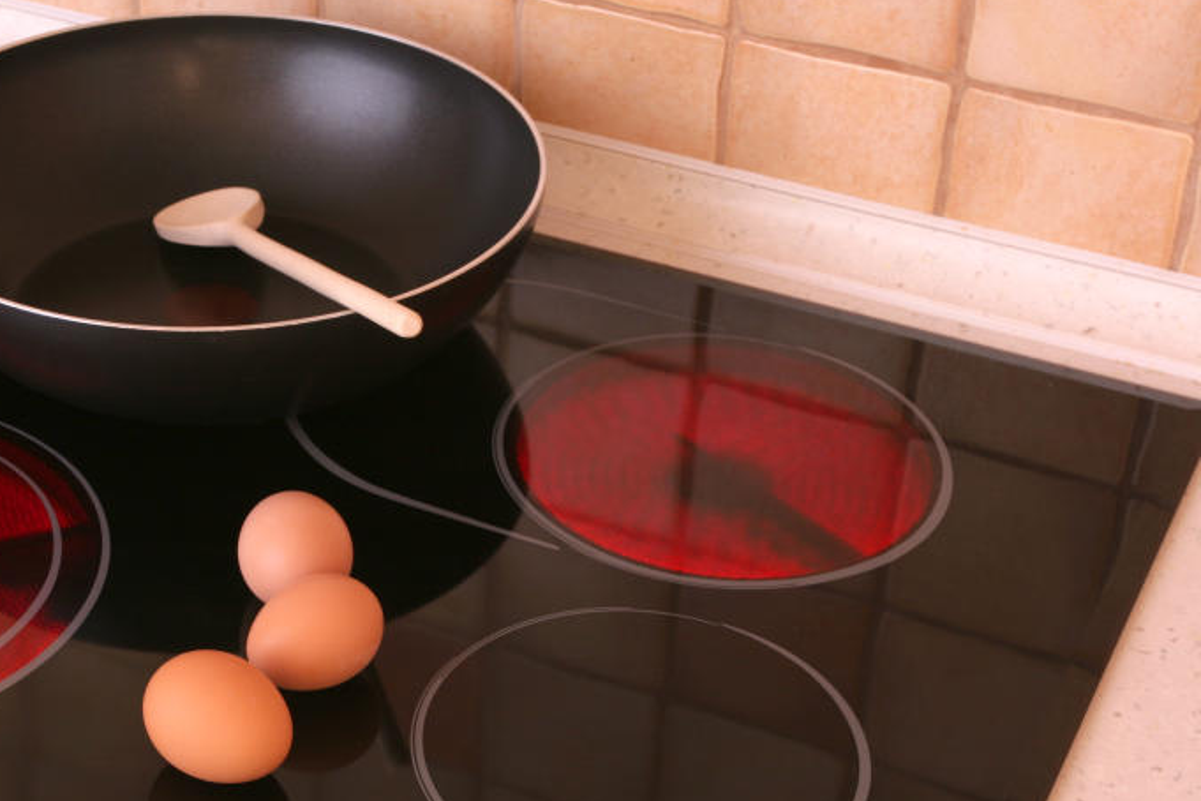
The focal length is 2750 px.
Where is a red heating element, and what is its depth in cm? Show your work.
Pixel: (727, 461)
Edge pixels: (505, 436), (942, 482)
Apparent size = sqrt((942 - 505)^2 + (482 - 436)^2) = 439 px
Physical size ≈ 17.7 cm
Distance from the camera = focal length * physical size / apparent size = 2750 * 17.7 / 439 = 110.9 cm
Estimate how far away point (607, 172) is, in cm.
125.9
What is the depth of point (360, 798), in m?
0.946
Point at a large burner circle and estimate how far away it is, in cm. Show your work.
Pixel: (641, 759)
Edge pixels: (411, 734), (870, 784)
Apparent size = sqrt((870 - 411)^2 + (784 - 734)^2) = 462 px
Physical size ≈ 16.2 cm
Distance from the camera = focal length * physical size / apparent size = 2750 * 16.2 / 462 = 96.4 cm
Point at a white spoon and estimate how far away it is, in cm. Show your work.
Pixel: (240, 233)
Edge pixels: (177, 202), (420, 329)
Apparent size = sqrt((420 - 177)^2 + (329 - 202)^2) = 274 px
Physical size ≈ 11.9 cm
Distance from the camera = focal length * physical size / apparent size = 2750 * 11.9 / 274 = 119.4 cm
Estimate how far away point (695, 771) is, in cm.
95.7
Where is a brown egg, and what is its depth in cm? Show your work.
Pixel: (216, 717)
Edge pixels: (149, 681), (288, 754)
Apparent size = sqrt((288 - 149)^2 + (754 - 681)^2) = 157 px
Physical size ≈ 5.4 cm
Distance from the camera = focal length * physical size / apparent size = 2750 * 5.4 / 157 = 94.6 cm
